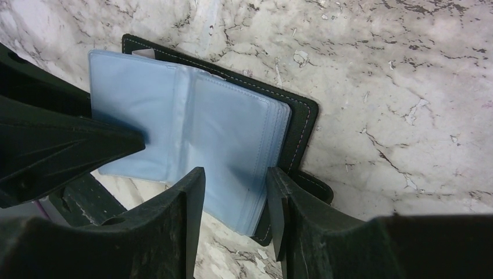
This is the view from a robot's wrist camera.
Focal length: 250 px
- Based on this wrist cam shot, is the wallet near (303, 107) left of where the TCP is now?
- No.
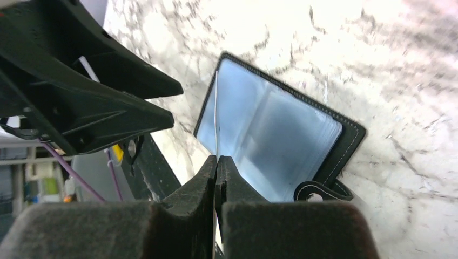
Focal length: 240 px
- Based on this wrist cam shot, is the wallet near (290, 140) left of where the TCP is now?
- No.
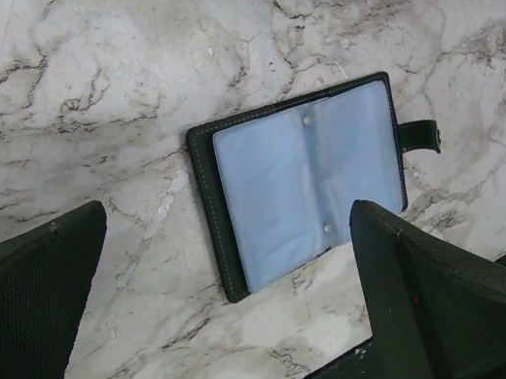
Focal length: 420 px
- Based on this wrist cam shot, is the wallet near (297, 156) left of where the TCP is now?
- No.
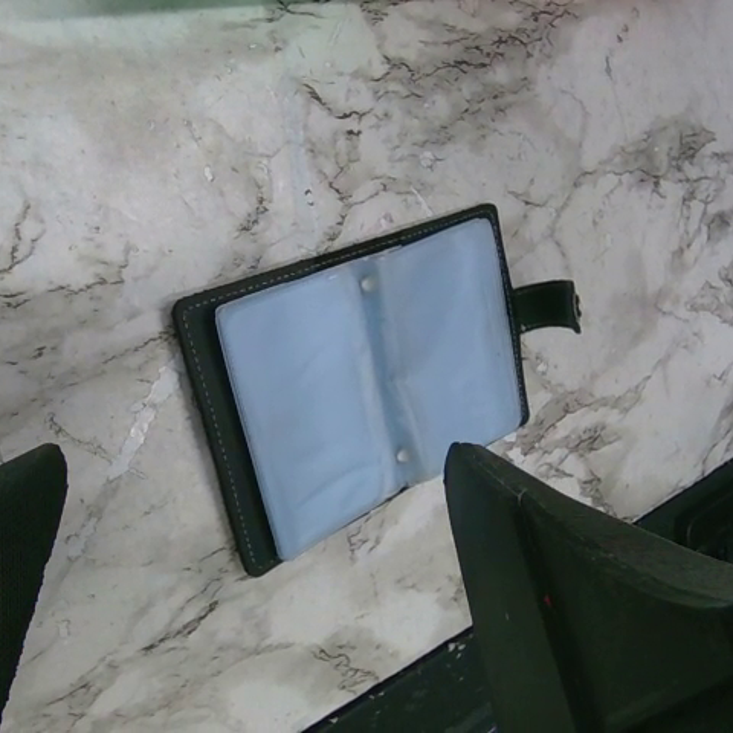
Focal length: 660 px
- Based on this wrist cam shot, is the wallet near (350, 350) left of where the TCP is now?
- No.
